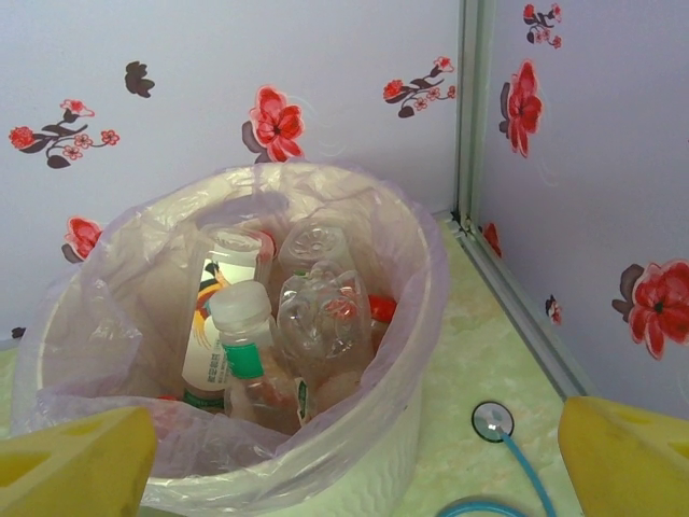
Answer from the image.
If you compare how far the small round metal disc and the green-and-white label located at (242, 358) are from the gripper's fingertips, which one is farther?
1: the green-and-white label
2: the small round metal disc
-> 2
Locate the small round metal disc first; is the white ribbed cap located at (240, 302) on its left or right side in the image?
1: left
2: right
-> 1
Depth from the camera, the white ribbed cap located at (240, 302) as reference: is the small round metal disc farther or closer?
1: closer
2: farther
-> 2
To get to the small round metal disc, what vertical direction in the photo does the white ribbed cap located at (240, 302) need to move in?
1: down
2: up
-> 1
